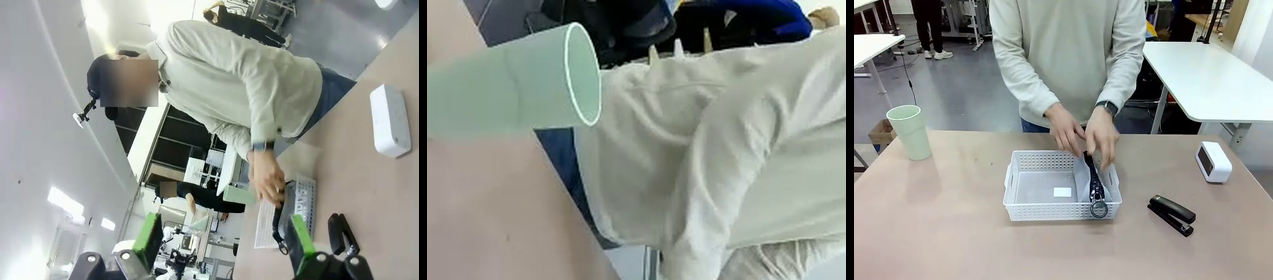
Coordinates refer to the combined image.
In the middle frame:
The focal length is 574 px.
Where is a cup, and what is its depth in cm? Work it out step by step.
Position in the image: (505, 86)
Edge pixels: (494, 46), (513, 132)
Size in pixels = √((513 − 494)² + (132 − 46)²) = 88 px
Physical size ≈ 7.4 cm
Distance = focal length × physical size ÷ size in pixels = 574 × 7.4 ÷ 88 = 48.3 cm
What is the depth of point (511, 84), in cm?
43.8
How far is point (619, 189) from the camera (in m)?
0.948
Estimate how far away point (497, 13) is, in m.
2.338
